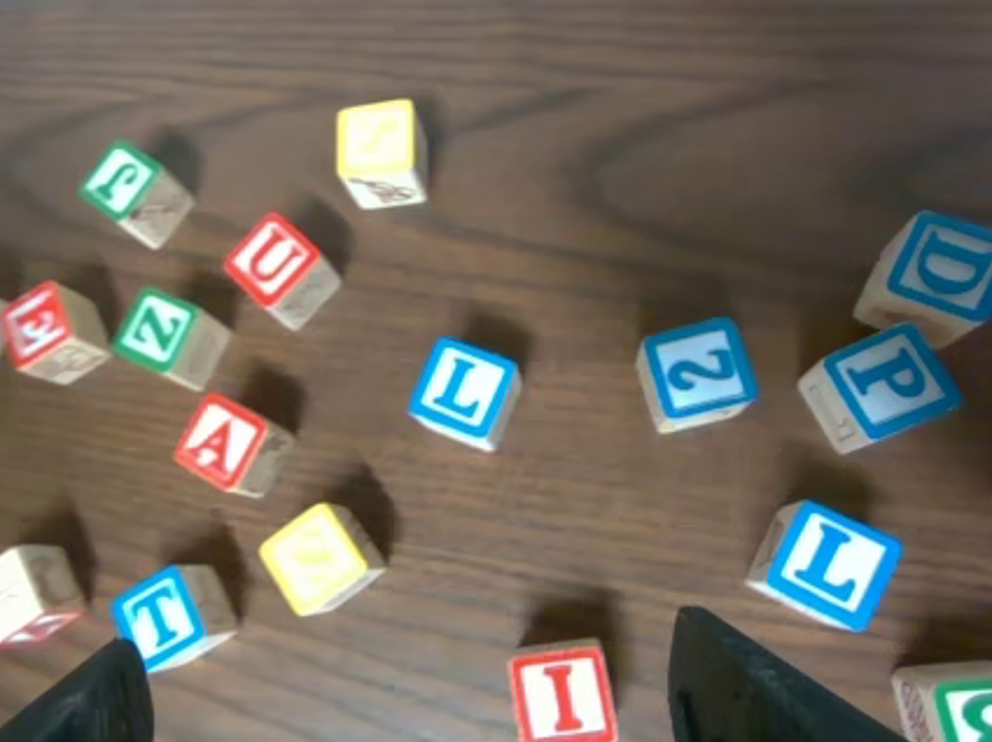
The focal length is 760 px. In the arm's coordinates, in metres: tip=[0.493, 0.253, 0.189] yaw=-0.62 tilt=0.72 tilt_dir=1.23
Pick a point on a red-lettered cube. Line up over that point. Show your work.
Red-lettered cube: at (559, 673)
Spot straight below the gripper: (515, 646)
Offset right in the picture ≈ 0.016 m
Offset up in the picture ≈ -0.007 m
Picture right, in the arm's axes = (cos(yaw), sin(yaw)) = (cos(-0.62), sin(-0.62)) = (0.814, -0.581)
Picture up, in the arm's axes = (-sin(yaw), cos(yaw)) = (0.581, 0.814)
Move = offset right × picture right + offset up × picture up = 0.016 × (0.814, -0.581) + (-0.007) × (0.581, 0.814) = (0.009, -0.015) m
New position = tip + move = (0.493, 0.253) + (0.009, -0.015) = (0.502, 0.238) m
Distance to move = √(0.009² + (-0.015)²) = 0.017 m
Lined up before the move (within 0.02 m)? 0.017 < 0.02, so yes
